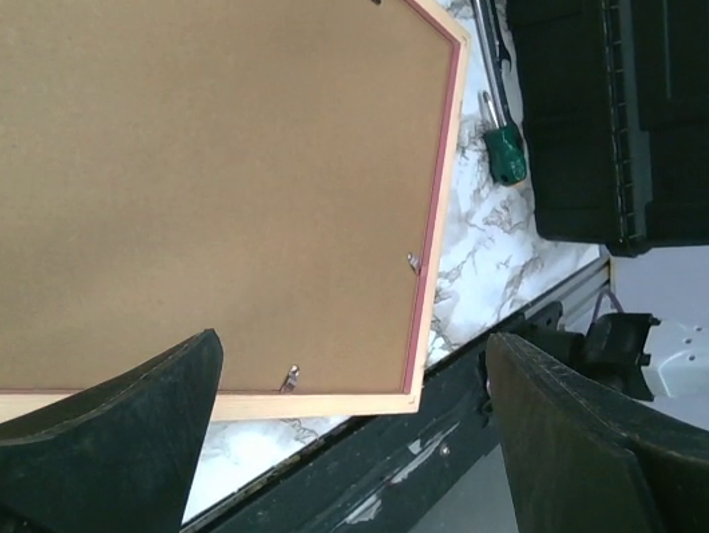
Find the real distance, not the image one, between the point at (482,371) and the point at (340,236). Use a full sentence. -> As the crow flies, the point at (482,371) to the point at (340,236) is 25.5 cm.
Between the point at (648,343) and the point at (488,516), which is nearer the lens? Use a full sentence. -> Of the point at (488,516) and the point at (648,343), the camera is closer to the point at (648,343).
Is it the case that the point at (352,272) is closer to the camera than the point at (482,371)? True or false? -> True
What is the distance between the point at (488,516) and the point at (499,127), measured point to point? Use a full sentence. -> Going straight from the point at (488,516) to the point at (499,127) covers 42.1 cm.
